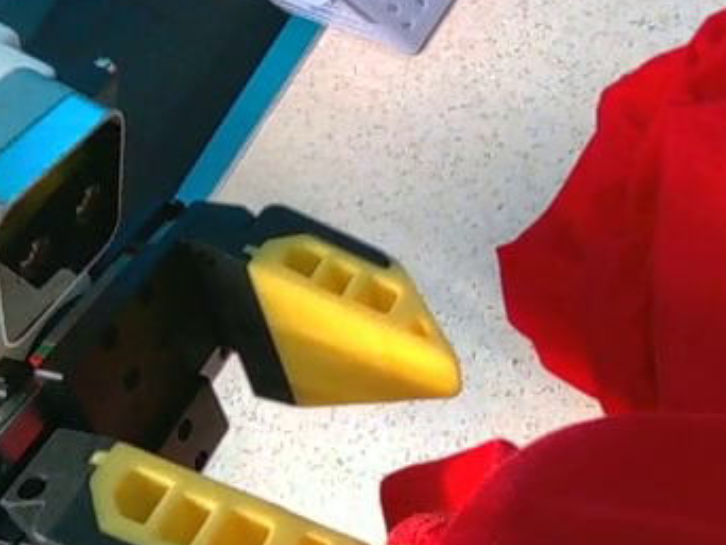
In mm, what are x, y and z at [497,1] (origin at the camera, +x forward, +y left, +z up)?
(545, -89, 179)

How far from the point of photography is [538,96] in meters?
0.48

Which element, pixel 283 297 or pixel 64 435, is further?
pixel 283 297

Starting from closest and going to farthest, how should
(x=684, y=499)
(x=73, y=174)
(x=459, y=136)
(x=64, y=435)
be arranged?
(x=684, y=499) → (x=73, y=174) → (x=64, y=435) → (x=459, y=136)

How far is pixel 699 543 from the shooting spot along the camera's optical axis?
0.11m

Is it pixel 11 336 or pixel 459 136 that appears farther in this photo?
pixel 459 136

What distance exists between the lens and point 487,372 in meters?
0.42

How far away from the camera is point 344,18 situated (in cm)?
59.0

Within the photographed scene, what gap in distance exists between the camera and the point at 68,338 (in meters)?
0.20

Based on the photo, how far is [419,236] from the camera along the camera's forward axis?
49.9 cm

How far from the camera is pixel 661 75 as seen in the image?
0.37 metres

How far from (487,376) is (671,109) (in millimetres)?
157

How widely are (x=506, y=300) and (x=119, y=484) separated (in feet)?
0.84

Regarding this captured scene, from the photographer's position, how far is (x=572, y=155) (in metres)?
0.44

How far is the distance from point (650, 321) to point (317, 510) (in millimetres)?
230

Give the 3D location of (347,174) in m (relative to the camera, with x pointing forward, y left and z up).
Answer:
(0.585, 0.010, 0.068)

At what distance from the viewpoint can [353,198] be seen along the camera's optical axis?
0.57 m

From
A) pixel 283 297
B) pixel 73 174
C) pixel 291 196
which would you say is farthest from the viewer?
pixel 291 196

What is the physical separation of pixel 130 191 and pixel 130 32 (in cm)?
14.3

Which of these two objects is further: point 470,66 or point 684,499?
point 470,66

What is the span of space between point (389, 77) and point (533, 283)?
26.1cm

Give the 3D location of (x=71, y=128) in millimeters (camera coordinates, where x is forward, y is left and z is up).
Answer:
(166, 57, 28)

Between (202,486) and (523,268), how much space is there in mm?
251
